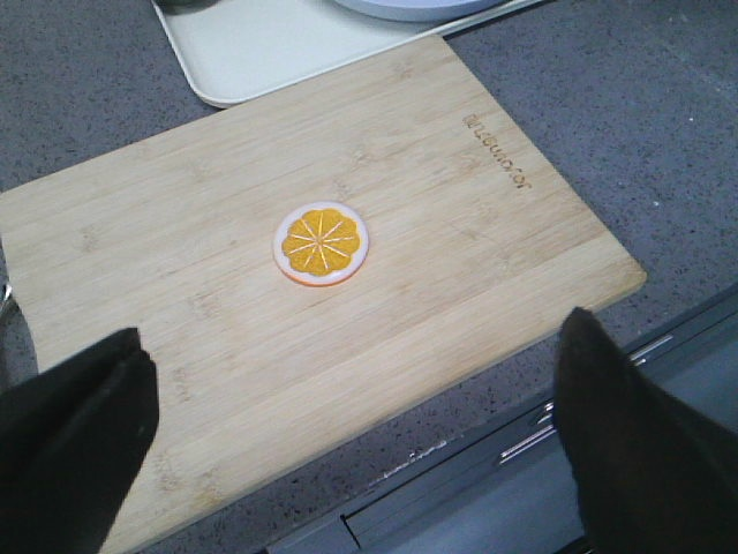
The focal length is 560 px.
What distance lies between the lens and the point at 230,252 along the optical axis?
33.8 cm

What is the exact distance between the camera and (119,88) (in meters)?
0.431

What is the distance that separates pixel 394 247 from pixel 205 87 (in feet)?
0.664

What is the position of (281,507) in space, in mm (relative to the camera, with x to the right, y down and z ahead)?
(-43, 124, 277)

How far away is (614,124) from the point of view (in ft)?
1.296

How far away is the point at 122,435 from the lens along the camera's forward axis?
89 millimetres

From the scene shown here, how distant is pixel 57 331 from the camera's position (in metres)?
0.315

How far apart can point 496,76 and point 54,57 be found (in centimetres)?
34.6

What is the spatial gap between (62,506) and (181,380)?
0.768 feet

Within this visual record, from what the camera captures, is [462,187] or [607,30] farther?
[607,30]

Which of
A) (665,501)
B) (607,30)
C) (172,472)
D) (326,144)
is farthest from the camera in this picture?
(607,30)

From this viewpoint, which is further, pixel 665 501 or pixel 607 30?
pixel 607 30

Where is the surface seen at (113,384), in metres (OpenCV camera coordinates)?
(-0.038, 0.020, 0.086)

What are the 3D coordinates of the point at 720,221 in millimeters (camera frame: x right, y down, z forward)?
(215, -19, 351)

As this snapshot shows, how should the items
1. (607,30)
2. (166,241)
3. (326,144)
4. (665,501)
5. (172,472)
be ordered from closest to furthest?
(665,501) < (172,472) < (166,241) < (326,144) < (607,30)

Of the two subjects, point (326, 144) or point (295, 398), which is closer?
point (295, 398)

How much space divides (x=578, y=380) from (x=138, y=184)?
333 mm

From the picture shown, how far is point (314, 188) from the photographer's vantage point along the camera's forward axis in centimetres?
36.0

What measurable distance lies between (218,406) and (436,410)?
113 millimetres

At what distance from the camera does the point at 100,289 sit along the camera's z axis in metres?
0.327

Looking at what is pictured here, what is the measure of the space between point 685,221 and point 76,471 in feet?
1.197

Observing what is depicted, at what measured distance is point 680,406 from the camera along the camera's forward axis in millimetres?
76

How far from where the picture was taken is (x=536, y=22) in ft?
1.484
